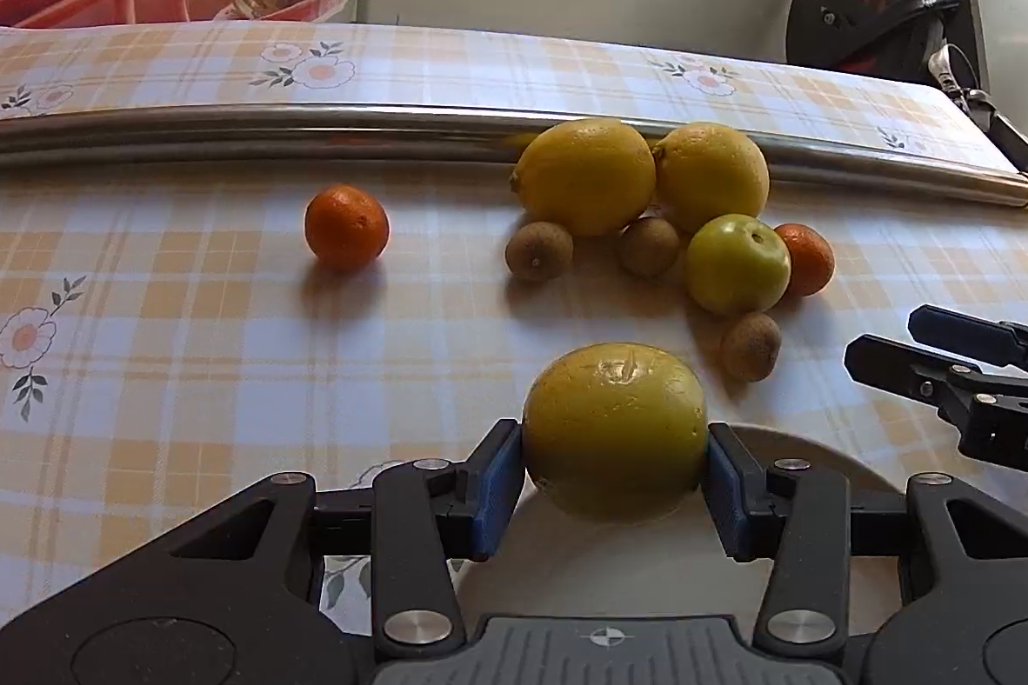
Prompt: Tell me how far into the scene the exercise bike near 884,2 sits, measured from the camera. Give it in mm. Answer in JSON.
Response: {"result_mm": 1122}

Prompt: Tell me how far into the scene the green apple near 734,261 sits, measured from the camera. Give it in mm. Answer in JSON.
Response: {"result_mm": 272}

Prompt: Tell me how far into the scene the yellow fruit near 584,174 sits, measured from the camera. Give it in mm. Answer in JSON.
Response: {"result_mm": 276}

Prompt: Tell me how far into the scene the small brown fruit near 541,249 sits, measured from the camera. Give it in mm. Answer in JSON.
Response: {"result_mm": 266}

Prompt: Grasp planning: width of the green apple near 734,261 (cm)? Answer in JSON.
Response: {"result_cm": 4.6}

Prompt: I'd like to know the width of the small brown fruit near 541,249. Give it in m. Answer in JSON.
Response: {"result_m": 0.028}

